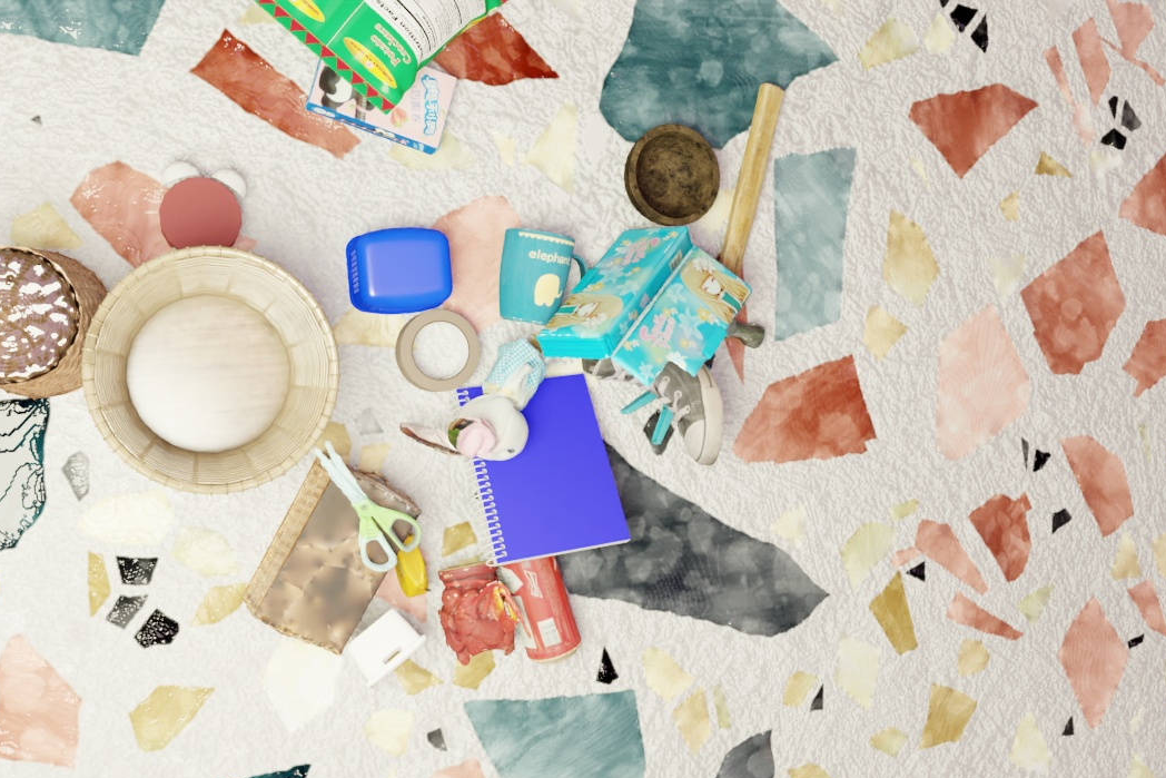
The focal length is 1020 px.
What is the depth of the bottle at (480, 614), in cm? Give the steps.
Edge pixels: (467, 565), (467, 664)
True size ≈ 11.2 cm
Apparent size = 664 - 565 = 99 px
Distance = focal length * true size / apparent size = 1020 * 11.2 / 99 = 115.4 cm
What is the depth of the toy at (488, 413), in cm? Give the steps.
Edge pixels: (417, 441), (537, 347)
True size ≈ 17.1 cm
Apparent size = sqrt((537 - 417)^2 + (441 - 347)^2) = 152 px
Distance = focal length * true size / apparent size = 1020 * 17.1 / 152 = 114.8 cm
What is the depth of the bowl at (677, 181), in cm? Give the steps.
Edge pixels: (671, 124), (671, 225)
True size ≈ 12.4 cm
Apparent size = 225 - 124 = 101 px
Distance = focal length * true size / apparent size = 1020 * 12.4 / 101 = 125.2 cm
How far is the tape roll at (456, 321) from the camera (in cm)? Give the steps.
Edge pixels: (394, 350), (480, 350)
True size ≈ 9.9 cm
Apparent size = 480 - 394 = 86 px
Distance = focal length * true size / apparent size = 1020 * 9.9 / 86 = 117.4 cm
